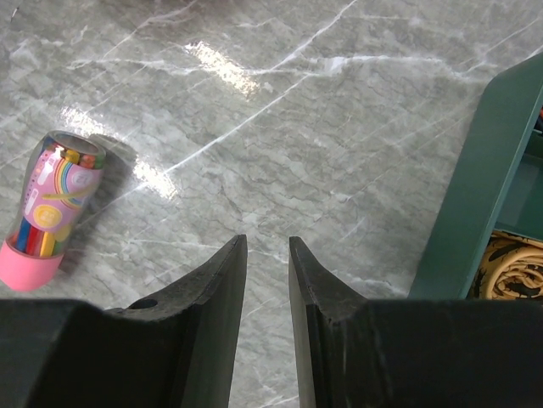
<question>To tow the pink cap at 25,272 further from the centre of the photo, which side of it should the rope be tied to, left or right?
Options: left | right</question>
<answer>left</answer>
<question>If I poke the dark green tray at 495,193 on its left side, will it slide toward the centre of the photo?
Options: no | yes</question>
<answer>no</answer>
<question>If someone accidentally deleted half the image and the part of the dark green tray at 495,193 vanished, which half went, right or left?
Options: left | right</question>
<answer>right</answer>
